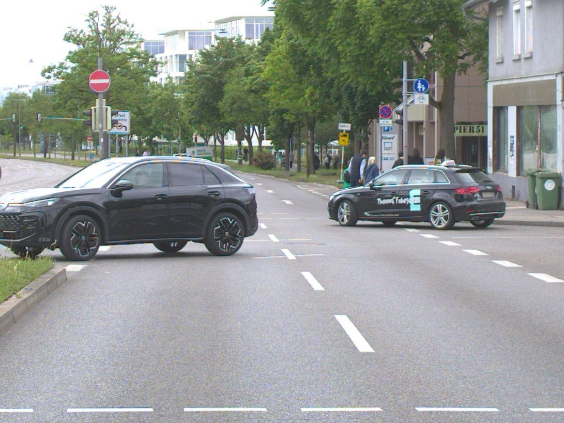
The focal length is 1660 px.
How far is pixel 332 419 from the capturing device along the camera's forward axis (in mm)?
9822

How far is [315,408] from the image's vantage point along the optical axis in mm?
10401

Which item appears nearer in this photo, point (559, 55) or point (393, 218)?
point (393, 218)

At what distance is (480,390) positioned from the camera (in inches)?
446

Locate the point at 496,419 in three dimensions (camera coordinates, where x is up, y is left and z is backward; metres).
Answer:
(-1.23, -1.28, -9.97)

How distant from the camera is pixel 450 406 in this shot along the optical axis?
1038cm

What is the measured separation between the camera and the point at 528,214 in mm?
41426

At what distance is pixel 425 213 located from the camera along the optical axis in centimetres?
3686

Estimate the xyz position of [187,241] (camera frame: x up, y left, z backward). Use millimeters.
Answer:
(-463, 1460, -25567)

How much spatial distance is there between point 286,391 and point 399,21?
48105 millimetres

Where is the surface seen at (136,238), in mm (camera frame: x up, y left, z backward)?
(-408, 2214, -25158)

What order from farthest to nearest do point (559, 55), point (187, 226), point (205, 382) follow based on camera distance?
1. point (559, 55)
2. point (187, 226)
3. point (205, 382)

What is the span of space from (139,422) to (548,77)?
39.4 meters

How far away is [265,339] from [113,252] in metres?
11.0

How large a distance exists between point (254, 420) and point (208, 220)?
16.0 m

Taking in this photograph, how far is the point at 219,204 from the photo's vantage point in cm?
2561

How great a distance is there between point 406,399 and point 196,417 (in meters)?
1.64

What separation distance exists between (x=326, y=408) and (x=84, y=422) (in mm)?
1595

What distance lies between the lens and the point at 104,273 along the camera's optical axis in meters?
21.6

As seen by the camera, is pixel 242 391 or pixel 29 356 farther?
pixel 29 356

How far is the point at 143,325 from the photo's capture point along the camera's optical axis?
15.1m

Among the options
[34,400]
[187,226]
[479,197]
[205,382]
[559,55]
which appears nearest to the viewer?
[34,400]

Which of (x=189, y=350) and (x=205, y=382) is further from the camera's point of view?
(x=189, y=350)
